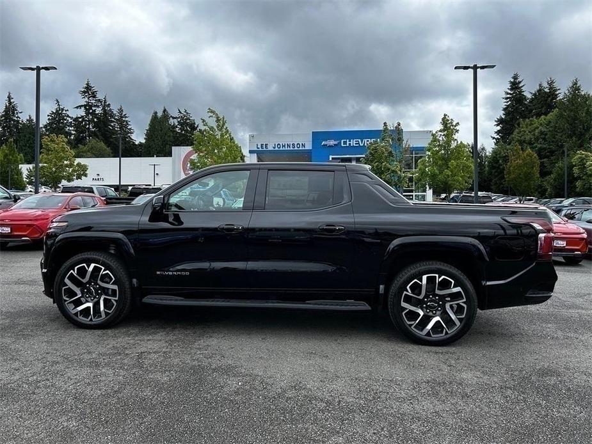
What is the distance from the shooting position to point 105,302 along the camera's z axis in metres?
4.56

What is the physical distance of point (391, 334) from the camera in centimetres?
459

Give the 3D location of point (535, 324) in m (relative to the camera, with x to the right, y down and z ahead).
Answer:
(2.83, 1.22, 5.06)

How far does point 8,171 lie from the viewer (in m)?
50.6

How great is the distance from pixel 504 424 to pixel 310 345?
6.13 ft

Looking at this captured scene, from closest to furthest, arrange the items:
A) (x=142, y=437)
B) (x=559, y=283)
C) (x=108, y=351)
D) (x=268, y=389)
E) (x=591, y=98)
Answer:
(x=142, y=437)
(x=268, y=389)
(x=108, y=351)
(x=559, y=283)
(x=591, y=98)

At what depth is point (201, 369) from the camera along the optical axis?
3.59 metres

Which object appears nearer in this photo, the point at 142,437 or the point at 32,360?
the point at 142,437

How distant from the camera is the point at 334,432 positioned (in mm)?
2689

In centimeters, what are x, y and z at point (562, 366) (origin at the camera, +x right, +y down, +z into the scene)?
(236, 128, 379)

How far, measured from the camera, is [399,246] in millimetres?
4148

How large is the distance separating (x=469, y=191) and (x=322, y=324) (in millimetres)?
59658

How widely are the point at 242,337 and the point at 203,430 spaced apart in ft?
5.59

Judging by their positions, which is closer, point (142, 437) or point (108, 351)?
point (142, 437)

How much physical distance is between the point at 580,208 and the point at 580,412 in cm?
1140

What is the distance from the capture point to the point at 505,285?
13.6 ft

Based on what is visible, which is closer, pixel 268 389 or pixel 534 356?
pixel 268 389

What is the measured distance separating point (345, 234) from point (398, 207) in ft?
1.97

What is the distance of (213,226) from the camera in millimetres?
4336

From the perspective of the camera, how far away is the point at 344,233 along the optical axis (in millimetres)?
4215

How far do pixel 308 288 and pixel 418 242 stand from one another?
3.83ft

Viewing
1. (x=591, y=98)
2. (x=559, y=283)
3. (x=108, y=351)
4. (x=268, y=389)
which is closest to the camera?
(x=268, y=389)

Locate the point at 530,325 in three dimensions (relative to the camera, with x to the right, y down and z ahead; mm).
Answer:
(2744, 1218, 5008)
